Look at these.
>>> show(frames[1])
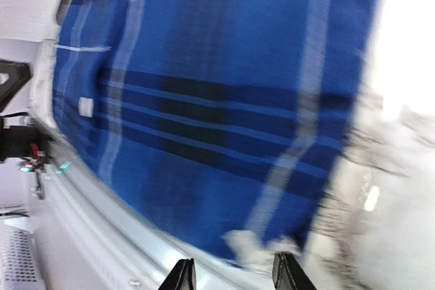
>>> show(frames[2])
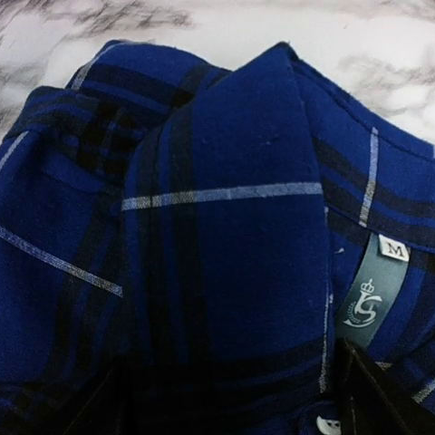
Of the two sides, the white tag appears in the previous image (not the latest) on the left.
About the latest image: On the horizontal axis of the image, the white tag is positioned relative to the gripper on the right.
